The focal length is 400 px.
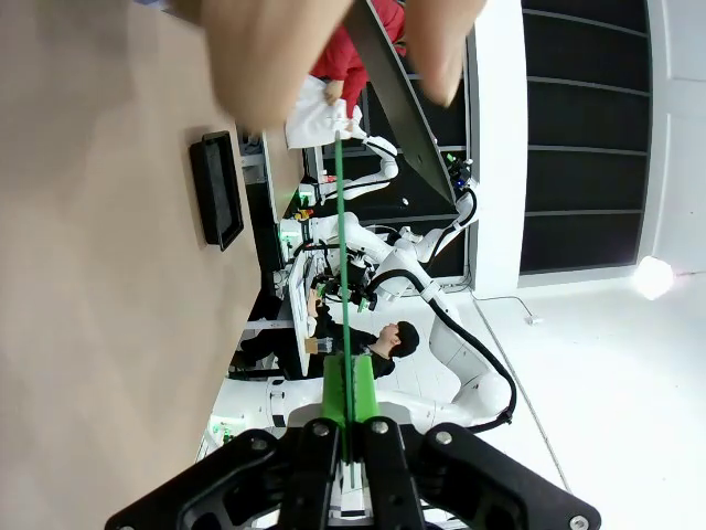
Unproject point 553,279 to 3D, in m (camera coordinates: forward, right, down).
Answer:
(5.217, 2.860, 0.127)

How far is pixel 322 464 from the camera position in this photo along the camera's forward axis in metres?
0.090

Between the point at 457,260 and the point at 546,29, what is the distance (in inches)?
126.63

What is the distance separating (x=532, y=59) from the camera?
3.892 meters

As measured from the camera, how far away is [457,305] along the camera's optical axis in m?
5.052

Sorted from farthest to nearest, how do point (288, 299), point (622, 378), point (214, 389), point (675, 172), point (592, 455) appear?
point (675, 172) > point (622, 378) > point (592, 455) > point (288, 299) > point (214, 389)

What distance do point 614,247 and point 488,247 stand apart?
7.234ft

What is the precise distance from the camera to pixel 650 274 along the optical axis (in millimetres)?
2498

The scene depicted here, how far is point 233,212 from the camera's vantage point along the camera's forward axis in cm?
72.9

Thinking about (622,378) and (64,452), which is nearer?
(64,452)

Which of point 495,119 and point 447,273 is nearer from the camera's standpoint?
point 495,119

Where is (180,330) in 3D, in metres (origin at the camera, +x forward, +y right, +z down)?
(0.504, -0.233, 0.081)

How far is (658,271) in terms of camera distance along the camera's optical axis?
2431 millimetres

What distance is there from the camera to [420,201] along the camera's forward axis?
495.0cm

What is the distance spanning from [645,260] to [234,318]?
3124mm

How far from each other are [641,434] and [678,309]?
254.1 centimetres

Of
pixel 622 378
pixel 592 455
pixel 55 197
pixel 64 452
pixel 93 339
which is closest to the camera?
pixel 64 452

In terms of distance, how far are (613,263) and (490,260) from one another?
2209mm

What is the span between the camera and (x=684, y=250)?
4014mm

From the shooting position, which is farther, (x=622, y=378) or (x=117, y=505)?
(x=622, y=378)

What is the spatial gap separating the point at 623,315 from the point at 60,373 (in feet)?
18.020

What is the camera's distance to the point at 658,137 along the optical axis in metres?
4.118

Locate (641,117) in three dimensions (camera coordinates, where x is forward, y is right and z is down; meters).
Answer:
(4.116, 3.906, -2.072)
